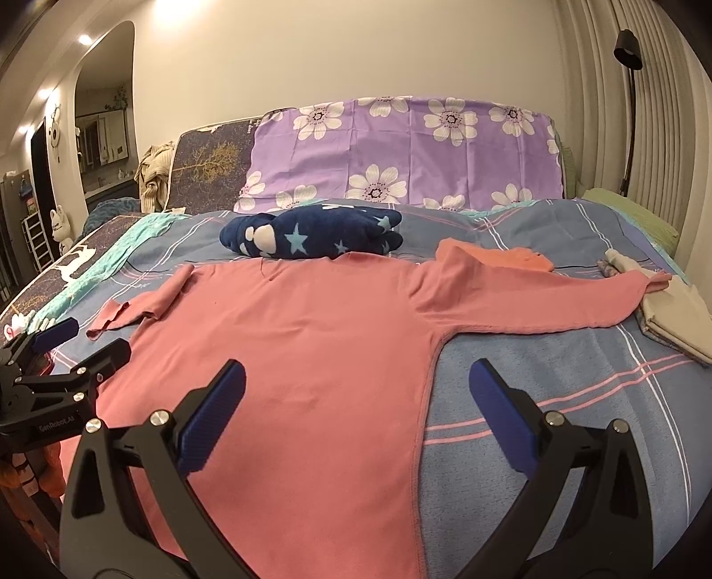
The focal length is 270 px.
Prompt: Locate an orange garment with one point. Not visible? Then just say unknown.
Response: column 503, row 258

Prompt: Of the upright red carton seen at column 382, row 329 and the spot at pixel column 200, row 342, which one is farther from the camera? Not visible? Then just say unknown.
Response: unknown

